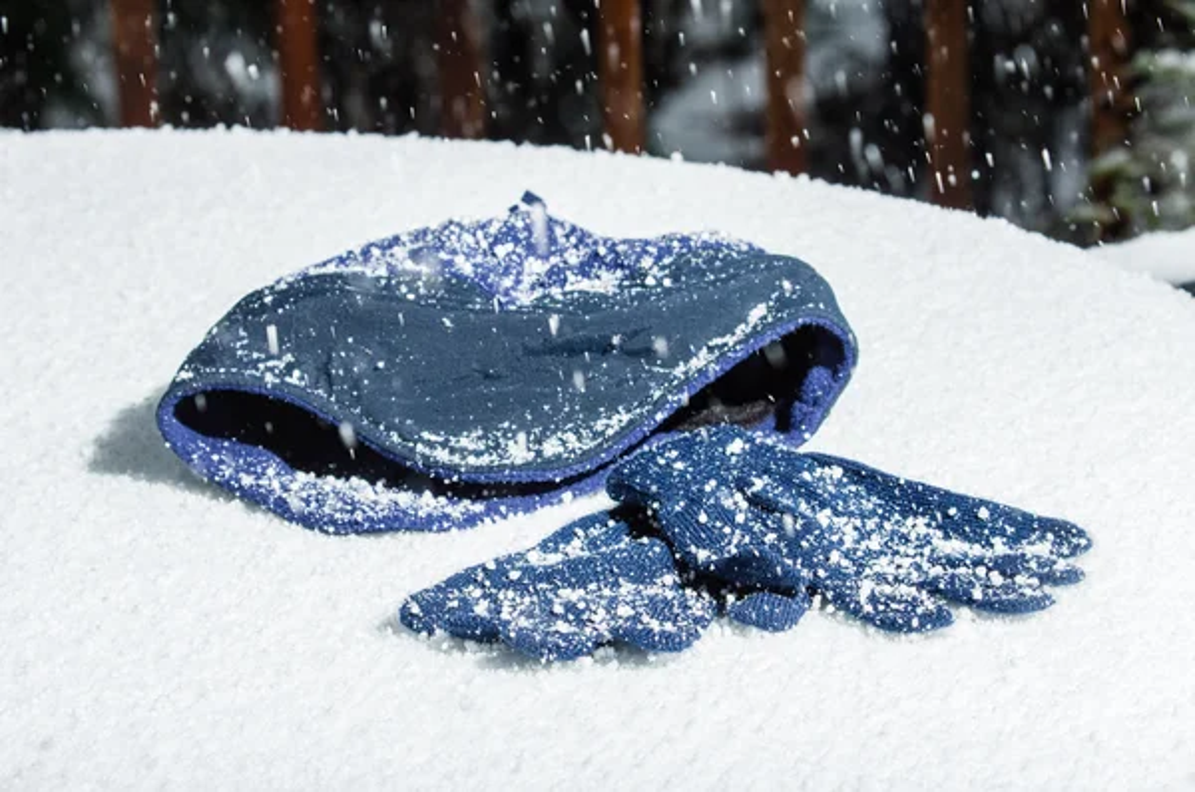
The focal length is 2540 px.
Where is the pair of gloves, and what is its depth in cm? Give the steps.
Pixel: (753, 552)
Opposite edges: (401, 611), (1076, 528)
Apparent size = √((1076 − 401)² + (611 − 528)²) = 680 px
Real size ≈ 23.6 cm
Distance from the camera = focal length × real size / apparent size = 2540 × 23.6 / 680 = 88.2 cm
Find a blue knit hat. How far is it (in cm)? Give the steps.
Pixel: (498, 367)
Opposite edges: (158, 420), (839, 319)
Apparent size = √((839 − 158)² + (420 − 319)²) = 688 px
Real size ≈ 26.8 cm
Distance from the camera = focal length × real size / apparent size = 2540 × 26.8 / 688 = 98.9 cm
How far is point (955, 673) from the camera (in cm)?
83.8
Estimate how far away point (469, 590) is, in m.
0.868
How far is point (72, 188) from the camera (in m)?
1.286
